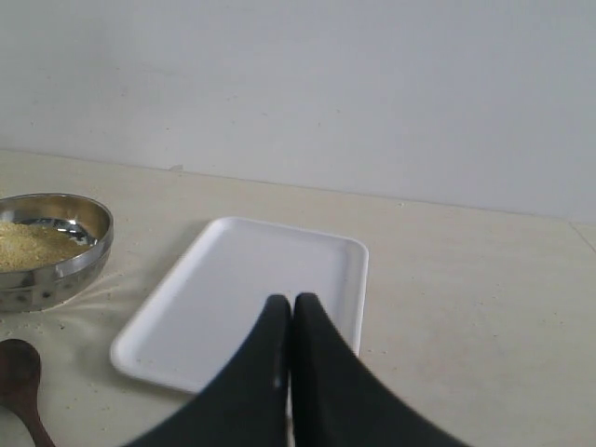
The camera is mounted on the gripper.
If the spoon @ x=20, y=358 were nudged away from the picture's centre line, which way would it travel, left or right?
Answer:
left
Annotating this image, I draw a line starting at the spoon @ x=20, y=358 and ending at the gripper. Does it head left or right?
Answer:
right
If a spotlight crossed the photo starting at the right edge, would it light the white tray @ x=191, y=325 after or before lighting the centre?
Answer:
after
